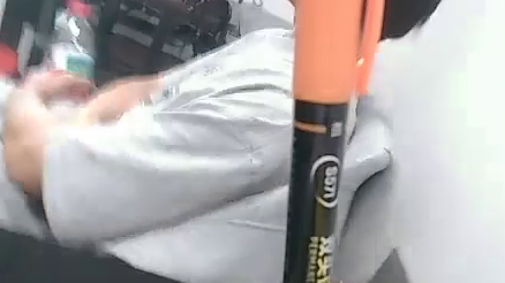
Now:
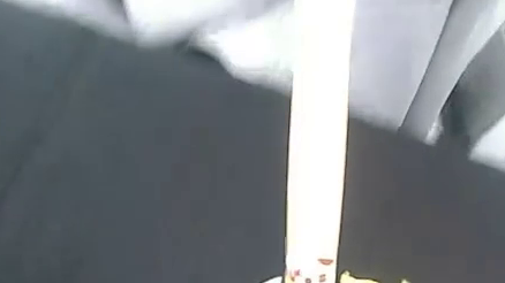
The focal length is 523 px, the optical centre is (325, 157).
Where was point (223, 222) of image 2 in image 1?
out of view
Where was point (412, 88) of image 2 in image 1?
hidden
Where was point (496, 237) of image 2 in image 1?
out of view
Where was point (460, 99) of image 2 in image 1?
out of view
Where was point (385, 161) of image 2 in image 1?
out of view
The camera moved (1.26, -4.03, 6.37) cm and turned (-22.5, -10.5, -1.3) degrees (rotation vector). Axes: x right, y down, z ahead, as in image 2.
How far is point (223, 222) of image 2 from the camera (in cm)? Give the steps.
Same point in image 1: out of view, so can't triangulate
Depth by eye ≈ 35.7 cm
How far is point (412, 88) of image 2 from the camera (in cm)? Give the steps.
Same point in image 1: hidden, so can't triangulate
Depth by eye ≈ 51.8 cm
